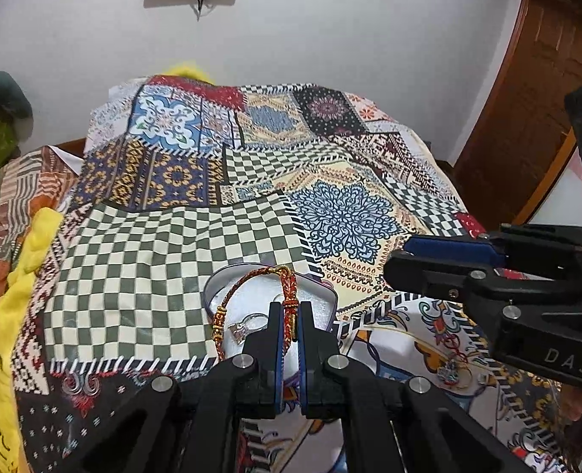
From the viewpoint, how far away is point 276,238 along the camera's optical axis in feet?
0.837

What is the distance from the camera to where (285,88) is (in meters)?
0.661

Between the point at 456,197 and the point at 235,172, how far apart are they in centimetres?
47.2

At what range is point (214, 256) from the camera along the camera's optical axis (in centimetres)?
23.7

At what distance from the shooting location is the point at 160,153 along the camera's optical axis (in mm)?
344

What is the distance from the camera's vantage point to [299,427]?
0.140 meters

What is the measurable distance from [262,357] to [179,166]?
338 millimetres

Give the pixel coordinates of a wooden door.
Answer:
(539, 97)

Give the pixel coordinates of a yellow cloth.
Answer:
[15,302]

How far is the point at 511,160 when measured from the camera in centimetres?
124.0

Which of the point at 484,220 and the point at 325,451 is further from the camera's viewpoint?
the point at 484,220

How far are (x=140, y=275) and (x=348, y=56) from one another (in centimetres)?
142.2

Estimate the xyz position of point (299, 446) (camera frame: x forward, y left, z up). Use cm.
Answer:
(12.7, -0.5, -13.3)

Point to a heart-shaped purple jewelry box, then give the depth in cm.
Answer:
[224, 281], 19.6 cm

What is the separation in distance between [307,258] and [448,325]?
0.478 ft

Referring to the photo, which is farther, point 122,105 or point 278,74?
point 278,74

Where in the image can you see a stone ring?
[245,330]

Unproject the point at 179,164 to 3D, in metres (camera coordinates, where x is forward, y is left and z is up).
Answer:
(0.351, 0.164, 0.106)

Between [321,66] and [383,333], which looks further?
[321,66]

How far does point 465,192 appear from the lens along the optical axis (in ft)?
5.566

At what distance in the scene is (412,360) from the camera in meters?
0.159
